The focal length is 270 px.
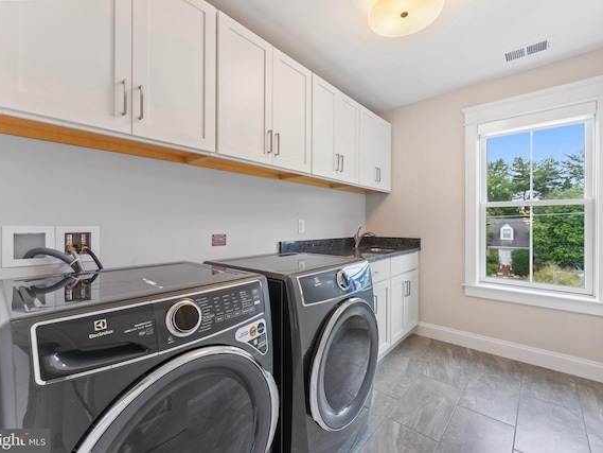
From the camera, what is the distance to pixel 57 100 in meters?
1.03

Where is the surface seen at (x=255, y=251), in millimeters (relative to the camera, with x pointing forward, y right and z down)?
(2037, -327, 187)

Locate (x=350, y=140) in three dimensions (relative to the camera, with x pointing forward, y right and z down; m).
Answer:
(2.39, 0.44, -0.75)

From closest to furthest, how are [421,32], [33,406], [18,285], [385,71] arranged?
1. [33,406]
2. [18,285]
3. [421,32]
4. [385,71]

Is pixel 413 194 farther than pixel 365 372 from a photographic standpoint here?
Yes

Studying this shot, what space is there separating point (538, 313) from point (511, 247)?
59 cm

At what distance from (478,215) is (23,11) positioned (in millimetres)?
3113

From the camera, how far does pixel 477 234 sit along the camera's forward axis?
2.53 meters

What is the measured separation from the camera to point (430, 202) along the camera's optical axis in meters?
2.78

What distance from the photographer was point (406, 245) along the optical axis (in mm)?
2956

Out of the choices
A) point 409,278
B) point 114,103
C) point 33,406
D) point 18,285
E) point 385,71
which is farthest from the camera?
point 409,278

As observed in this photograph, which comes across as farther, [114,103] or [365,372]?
[365,372]

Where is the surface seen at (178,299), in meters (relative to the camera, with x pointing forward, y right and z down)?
(0.82, -0.35, 0.21)

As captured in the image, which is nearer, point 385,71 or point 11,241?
point 11,241

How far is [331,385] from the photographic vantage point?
49.7 inches

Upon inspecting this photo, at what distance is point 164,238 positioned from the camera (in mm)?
1584

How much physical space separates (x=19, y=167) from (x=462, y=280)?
3.17 metres

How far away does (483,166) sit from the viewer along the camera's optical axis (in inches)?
101

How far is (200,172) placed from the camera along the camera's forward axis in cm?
175

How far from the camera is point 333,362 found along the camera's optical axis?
49.5 inches

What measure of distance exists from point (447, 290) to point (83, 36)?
3120 mm

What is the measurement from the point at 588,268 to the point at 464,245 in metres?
0.88

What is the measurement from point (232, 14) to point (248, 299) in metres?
1.73
